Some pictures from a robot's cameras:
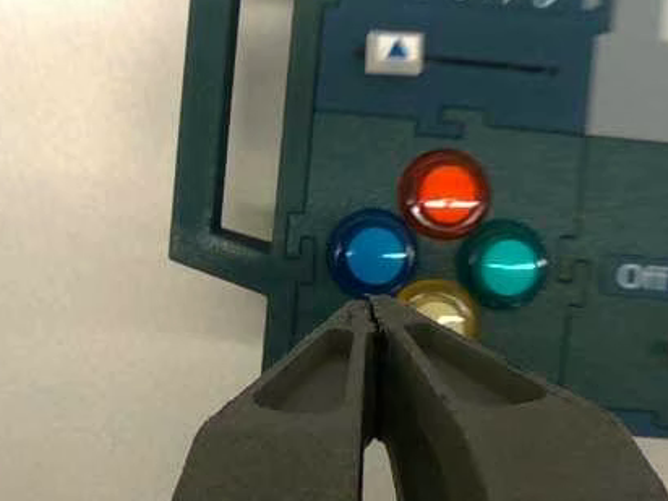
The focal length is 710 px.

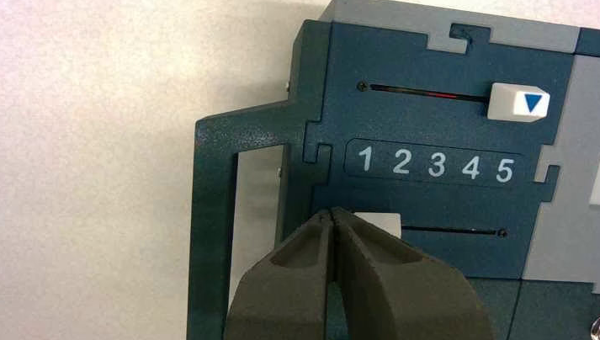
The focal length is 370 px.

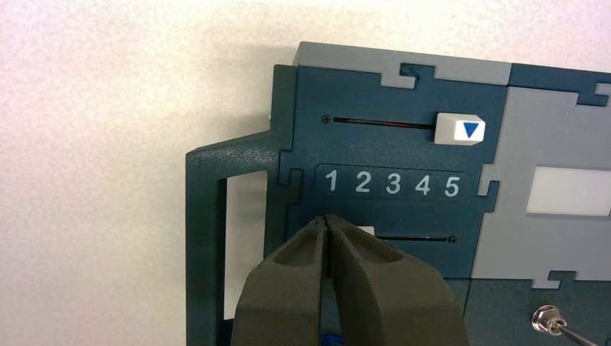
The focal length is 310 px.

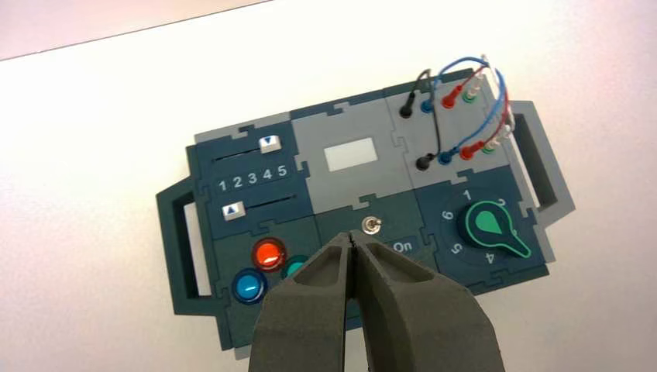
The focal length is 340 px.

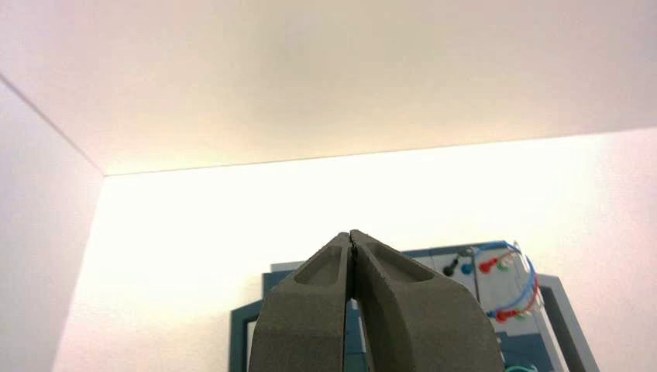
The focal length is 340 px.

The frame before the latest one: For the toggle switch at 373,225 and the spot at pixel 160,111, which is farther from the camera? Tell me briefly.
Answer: It would be the spot at pixel 160,111.
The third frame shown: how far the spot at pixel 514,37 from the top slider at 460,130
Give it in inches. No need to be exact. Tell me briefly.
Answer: Looks like 6 inches.
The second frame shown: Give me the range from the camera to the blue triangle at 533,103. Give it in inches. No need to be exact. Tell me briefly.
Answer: It's about 5 inches away.
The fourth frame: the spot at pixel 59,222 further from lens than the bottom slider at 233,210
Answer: yes
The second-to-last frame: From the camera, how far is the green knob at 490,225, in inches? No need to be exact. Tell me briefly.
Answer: Estimated at 12 inches.
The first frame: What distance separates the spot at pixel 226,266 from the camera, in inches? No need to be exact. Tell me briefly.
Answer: Maybe 10 inches.
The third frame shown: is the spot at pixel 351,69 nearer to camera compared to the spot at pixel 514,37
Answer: yes
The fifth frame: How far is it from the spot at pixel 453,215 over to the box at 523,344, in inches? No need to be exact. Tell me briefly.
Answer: About 8 inches apart.
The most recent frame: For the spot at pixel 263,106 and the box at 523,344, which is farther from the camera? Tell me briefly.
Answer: The spot at pixel 263,106, it's more distant.
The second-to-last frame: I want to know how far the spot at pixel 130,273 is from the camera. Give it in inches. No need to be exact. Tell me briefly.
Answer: Its depth is about 16 inches.
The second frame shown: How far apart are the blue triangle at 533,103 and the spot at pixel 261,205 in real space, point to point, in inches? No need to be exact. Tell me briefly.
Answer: ~6 inches
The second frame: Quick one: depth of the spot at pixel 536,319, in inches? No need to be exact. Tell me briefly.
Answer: 7 inches or so.
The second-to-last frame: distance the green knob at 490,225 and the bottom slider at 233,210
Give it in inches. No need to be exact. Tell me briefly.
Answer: About 9 inches.
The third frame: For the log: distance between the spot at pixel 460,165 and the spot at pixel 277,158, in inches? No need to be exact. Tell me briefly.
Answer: It comes to 3 inches.
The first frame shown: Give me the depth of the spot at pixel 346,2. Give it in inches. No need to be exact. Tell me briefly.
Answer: Depth: 10 inches.
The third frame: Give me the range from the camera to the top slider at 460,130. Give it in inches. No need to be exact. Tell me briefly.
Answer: Its depth is about 5 inches.
